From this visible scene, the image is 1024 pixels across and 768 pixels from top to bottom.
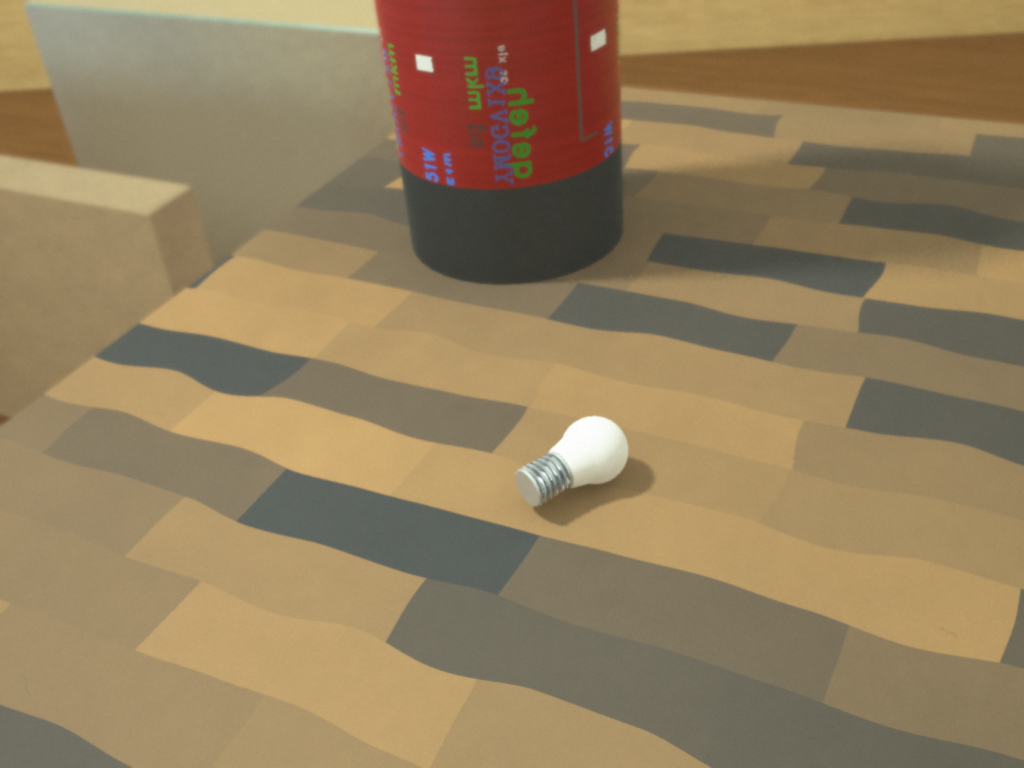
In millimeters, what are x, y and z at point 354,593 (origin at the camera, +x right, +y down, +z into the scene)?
(-42, 56, 286)

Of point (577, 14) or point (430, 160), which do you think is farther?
point (430, 160)

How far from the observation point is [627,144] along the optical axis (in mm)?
506

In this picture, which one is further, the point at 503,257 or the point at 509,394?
the point at 503,257

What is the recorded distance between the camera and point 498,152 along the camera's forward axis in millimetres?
378

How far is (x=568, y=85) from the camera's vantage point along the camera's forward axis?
37.1 cm

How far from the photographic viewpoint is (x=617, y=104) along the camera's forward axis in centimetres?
39.9

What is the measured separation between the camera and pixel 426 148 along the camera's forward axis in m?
0.389

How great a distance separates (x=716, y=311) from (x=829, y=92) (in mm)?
2696

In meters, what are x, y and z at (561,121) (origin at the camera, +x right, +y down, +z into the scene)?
(0.017, -0.092, 0.377)

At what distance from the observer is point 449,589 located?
0.284m

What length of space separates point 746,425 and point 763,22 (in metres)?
3.078

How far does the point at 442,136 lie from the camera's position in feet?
1.250

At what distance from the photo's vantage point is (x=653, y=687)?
0.830 feet

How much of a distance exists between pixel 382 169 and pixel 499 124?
5.76 inches

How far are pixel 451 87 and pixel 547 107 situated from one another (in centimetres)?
3.4

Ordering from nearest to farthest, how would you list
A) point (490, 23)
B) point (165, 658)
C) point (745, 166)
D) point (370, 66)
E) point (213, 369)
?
point (165, 658) < point (490, 23) < point (213, 369) < point (745, 166) < point (370, 66)
